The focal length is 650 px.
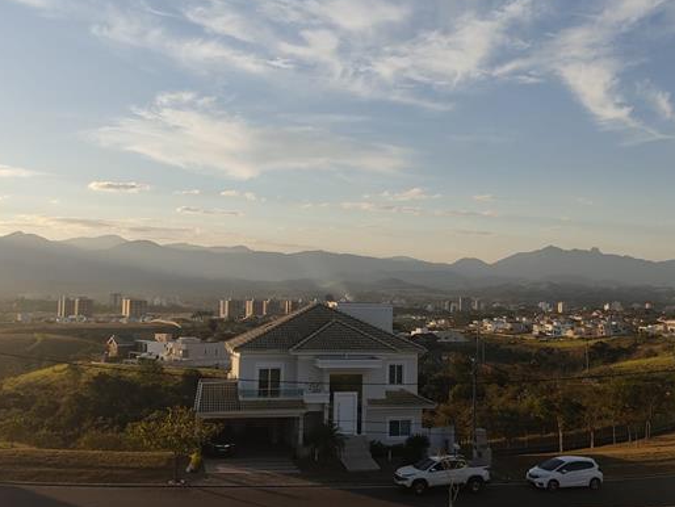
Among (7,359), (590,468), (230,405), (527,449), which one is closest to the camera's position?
(590,468)

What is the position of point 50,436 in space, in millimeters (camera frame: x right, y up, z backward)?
(-13211, -8448, -30565)

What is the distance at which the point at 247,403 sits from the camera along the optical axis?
92.8ft

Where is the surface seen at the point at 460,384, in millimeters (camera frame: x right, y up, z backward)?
(7789, -8277, -41290)

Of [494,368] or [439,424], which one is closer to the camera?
[439,424]

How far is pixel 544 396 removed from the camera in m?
34.9

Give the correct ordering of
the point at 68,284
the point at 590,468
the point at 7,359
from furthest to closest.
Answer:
1. the point at 68,284
2. the point at 7,359
3. the point at 590,468

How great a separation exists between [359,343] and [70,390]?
1886 centimetres

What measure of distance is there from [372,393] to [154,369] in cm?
1661

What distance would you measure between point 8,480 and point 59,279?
37776 millimetres

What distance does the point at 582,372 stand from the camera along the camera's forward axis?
54278mm

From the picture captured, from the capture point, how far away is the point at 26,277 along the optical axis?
3886 centimetres

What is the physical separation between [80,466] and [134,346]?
4267cm

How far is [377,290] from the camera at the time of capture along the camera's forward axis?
73407 millimetres

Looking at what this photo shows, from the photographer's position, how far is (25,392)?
130 feet

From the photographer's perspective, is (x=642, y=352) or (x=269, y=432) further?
(x=642, y=352)

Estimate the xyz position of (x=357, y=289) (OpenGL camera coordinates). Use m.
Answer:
(2.31, -4.06, -72.82)

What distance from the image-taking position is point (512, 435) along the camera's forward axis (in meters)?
35.4

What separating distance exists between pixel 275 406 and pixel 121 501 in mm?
8779

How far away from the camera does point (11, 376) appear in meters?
47.1

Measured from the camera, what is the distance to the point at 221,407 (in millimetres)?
27751

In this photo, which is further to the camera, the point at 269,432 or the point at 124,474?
the point at 269,432

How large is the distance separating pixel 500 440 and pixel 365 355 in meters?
11.0
